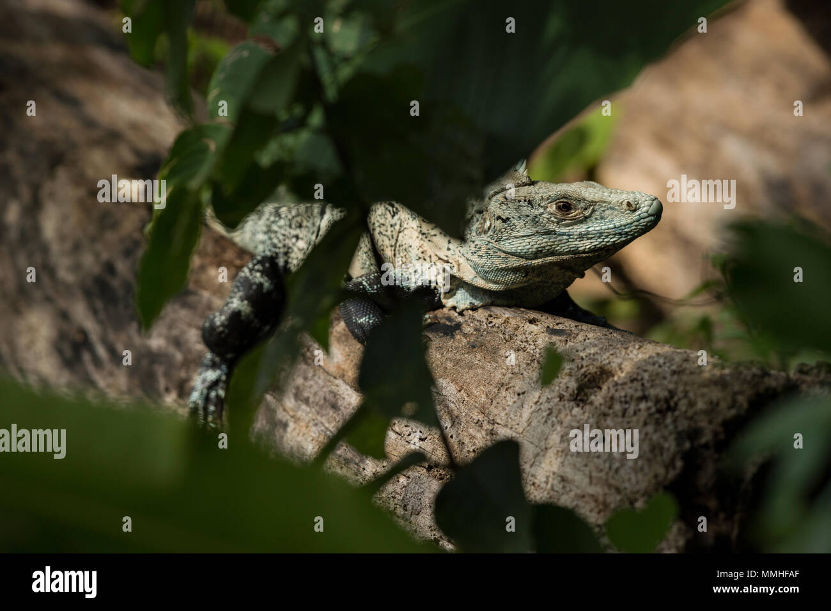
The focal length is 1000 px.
> What is the distance between the camera and the green leaf at <176, 219>? Measure in metres. Reply in plain English.
0.35 m, roughly.
> How much does the green leaf at <176, 219> measure along its longest side? Measure in metres. Reply in plain English.
I'd put the green leaf at <176, 219> at 0.07 m.
